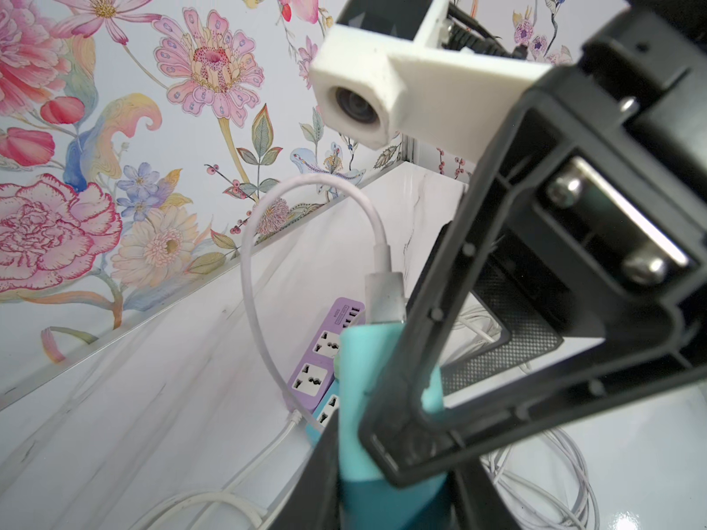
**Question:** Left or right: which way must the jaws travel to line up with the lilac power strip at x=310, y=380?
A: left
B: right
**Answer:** A

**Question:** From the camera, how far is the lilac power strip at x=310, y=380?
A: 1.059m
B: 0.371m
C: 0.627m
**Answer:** B

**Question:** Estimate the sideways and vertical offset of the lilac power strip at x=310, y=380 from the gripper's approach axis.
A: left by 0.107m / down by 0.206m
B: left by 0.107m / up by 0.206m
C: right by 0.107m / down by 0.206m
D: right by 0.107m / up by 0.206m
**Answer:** A

